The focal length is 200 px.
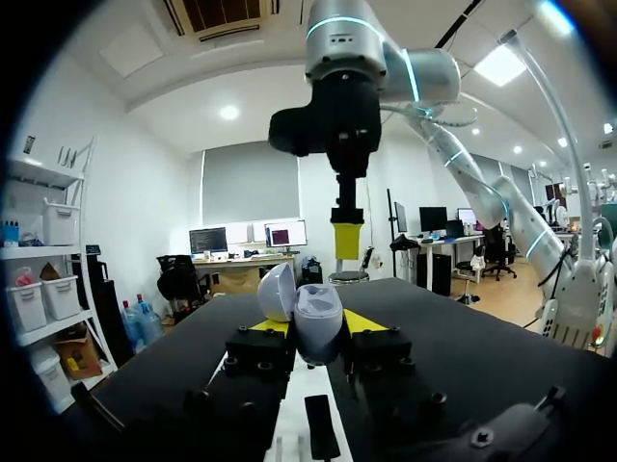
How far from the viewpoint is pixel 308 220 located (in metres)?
2.940

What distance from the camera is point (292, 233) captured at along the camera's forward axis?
9.096 feet

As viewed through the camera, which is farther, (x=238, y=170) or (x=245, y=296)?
(x=238, y=170)

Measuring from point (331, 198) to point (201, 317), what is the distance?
2701 millimetres

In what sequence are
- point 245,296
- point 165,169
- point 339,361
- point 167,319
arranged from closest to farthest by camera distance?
point 339,361
point 245,296
point 167,319
point 165,169

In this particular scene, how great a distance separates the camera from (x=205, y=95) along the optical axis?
1502 millimetres

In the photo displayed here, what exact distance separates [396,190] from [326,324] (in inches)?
125.18

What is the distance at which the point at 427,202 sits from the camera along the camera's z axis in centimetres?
296.7

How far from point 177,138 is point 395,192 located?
3.361 metres

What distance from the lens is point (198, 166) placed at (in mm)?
2779

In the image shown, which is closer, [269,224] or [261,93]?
[261,93]

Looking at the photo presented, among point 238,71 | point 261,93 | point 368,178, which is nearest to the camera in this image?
point 238,71

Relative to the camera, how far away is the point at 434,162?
299.8 centimetres

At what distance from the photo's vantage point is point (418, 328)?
30.9 centimetres

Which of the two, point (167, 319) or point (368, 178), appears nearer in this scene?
point (167, 319)

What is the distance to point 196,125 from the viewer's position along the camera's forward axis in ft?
6.549

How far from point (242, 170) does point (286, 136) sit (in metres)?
3.032

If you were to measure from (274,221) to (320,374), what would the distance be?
2771 mm

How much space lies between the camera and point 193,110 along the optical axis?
1.667 m

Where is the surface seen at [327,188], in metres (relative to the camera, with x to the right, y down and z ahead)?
(0.139, -0.699, 2.982)

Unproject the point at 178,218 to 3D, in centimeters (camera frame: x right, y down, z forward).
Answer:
(-205.6, -23.6, 248.8)

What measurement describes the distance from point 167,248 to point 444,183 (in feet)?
14.742

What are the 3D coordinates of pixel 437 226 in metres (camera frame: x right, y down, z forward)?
(1.725, -0.119, 2.580)
